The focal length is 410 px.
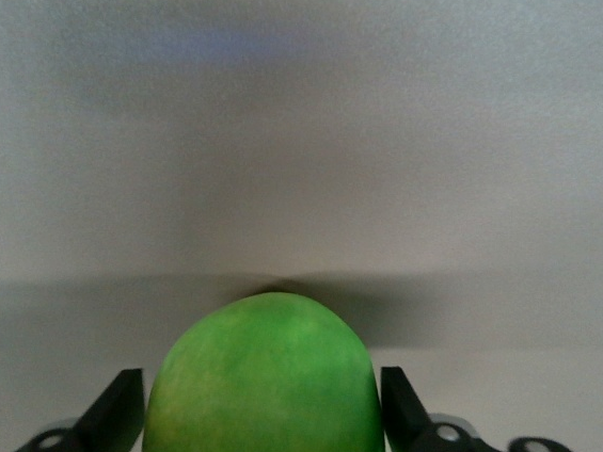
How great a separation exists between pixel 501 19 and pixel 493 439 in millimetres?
191

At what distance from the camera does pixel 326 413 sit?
11.5 cm

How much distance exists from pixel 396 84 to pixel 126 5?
7.8 cm

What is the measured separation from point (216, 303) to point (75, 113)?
0.279 feet

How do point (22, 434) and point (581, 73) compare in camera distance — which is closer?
point (581, 73)

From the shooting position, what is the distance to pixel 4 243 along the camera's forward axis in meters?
0.154

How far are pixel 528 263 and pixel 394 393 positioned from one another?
0.226 ft

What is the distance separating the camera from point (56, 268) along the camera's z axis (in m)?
0.159

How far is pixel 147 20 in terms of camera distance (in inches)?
4.44

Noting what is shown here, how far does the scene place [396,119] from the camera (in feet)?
0.411

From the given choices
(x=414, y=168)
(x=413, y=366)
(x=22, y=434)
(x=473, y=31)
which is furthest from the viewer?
(x=22, y=434)

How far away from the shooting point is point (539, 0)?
0.108m

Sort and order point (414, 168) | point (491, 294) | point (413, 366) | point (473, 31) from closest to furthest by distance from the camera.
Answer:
point (473, 31)
point (414, 168)
point (491, 294)
point (413, 366)

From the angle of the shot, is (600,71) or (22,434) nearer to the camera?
(600,71)

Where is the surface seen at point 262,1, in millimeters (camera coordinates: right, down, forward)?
(-11, -60, 110)

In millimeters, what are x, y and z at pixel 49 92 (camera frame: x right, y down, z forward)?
(-77, -41, 124)

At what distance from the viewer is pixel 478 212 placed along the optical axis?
140mm

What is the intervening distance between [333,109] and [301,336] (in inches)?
2.75

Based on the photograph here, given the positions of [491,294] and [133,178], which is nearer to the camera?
[133,178]

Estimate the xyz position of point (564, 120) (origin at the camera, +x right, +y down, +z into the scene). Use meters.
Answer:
(0.078, -0.031, 0.124)

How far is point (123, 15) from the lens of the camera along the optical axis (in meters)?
0.112

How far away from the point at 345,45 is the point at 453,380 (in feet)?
0.485

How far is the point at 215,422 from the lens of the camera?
0.110m
